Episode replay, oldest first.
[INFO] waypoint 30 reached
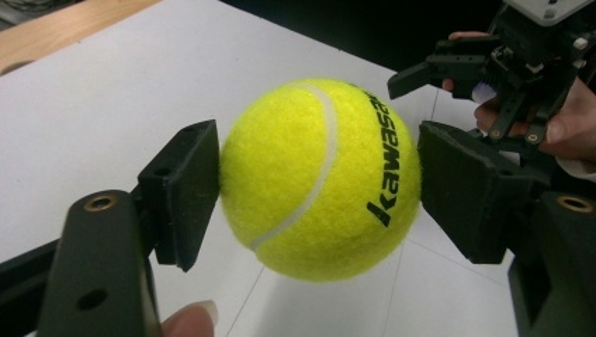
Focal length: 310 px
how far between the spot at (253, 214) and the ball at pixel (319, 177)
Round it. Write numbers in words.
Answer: Two centimetres.
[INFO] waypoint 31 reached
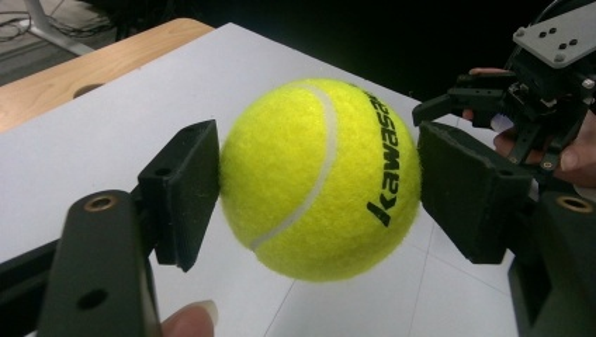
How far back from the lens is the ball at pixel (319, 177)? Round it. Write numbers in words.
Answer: Seven centimetres.
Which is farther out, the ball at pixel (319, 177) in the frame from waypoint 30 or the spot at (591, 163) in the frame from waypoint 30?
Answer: The spot at (591, 163) in the frame from waypoint 30.
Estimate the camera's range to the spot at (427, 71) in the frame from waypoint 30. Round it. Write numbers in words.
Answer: Twenty-nine centimetres.
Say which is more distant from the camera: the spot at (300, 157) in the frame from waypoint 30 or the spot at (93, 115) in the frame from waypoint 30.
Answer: The spot at (93, 115) in the frame from waypoint 30.
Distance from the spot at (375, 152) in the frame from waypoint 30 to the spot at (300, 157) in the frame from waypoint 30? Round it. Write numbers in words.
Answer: Two centimetres.
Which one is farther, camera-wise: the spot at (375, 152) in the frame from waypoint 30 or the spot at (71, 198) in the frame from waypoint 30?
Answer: The spot at (71, 198) in the frame from waypoint 30.
